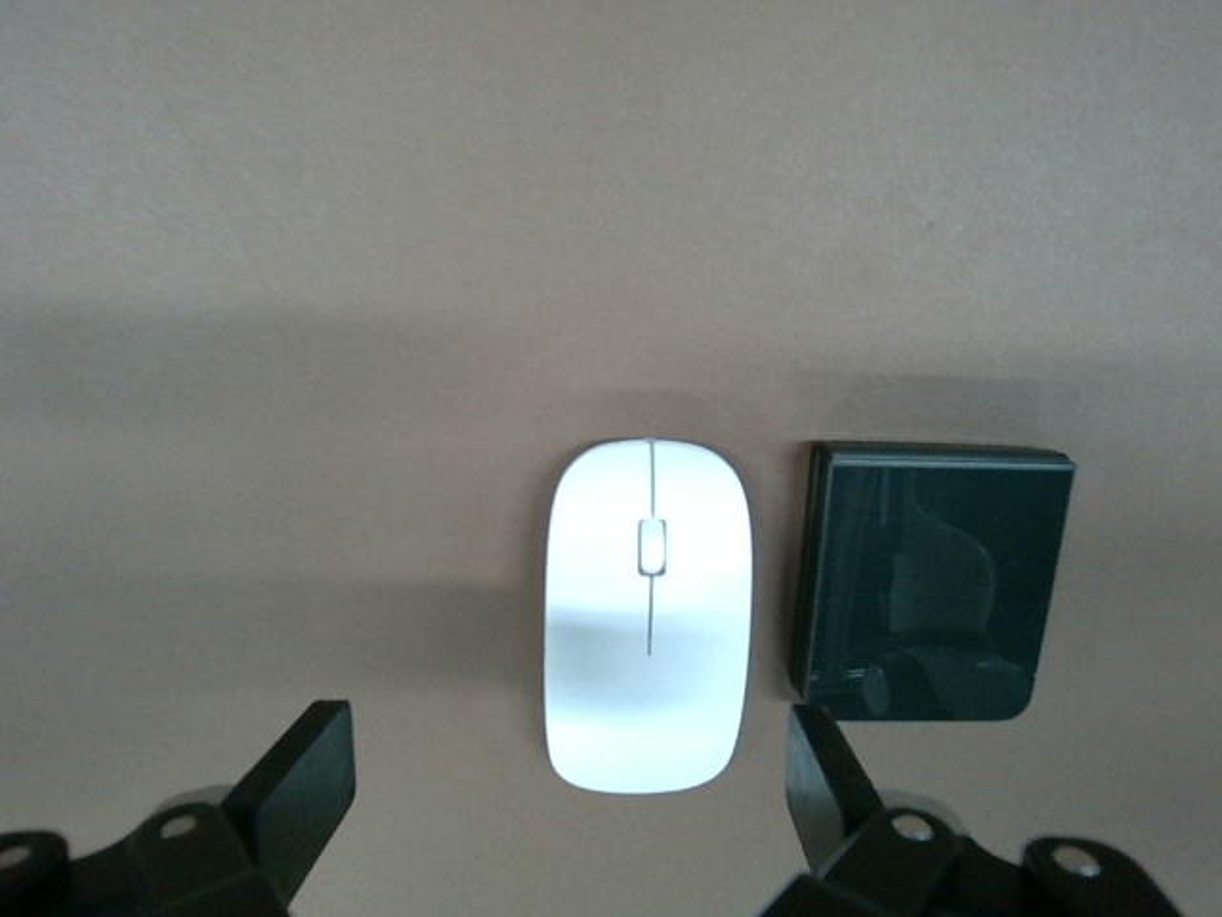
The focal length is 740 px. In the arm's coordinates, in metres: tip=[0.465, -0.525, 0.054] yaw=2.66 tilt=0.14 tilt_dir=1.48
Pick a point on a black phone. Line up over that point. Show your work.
Black phone: pixel (934, 579)
Where the gripper would land: (571, 667)
Gap right in the picture ~ 0.104 m
Gap up in the picture ~ 0.017 m
Picture right, in the arm's axes = (cos(yaw), sin(yaw)) = (cos(2.66), sin(2.66)) = (-0.886, 0.463)
Picture up, in the arm's axes = (-sin(yaw), cos(yaw)) = (-0.463, -0.886)
Move = gap right * picture right + gap up * picture up = 0.104 * (-0.886, 0.463) + 0.017 * (-0.463, -0.886) = (-0.100, 0.033) m
Target = tip + move = (0.465, -0.525) + (-0.100, 0.033) = (0.365, -0.492) m
Length of the move = sqrt((-0.100)**2 + 0.033**2) = 0.105 m
Lined up before moving (within 0.02 m)? 0.105 >= 0.02, so no
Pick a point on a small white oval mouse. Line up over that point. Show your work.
Small white oval mouse: pixel (648, 612)
Where the gripper would land: (571, 667)
Gap right in the picture ~ 0.021 m
Gap up in the picture ~ 0.016 m
Picture right, in the arm's axes = (cos(yaw), sin(yaw)) = (cos(2.66), sin(2.66)) = (-0.886, 0.463)
Picture up, in the arm's axes = (-sin(yaw), cos(yaw)) = (-0.463, -0.886)
Move = gap right * picture right + gap up * picture up = 0.021 * (-0.886, 0.463) + 0.016 * (-0.463, -0.886) = (-0.026, -0.004) m
Target = tip + move = (0.465, -0.525) + (-0.026, -0.004) = (0.439, -0.529) m
Length of the move = sqrt((-0.026)**2 + (-0.004)**2) = 0.026 m
Lined up before moving (within 0.02 m)? 0.026 >= 0.02, so no
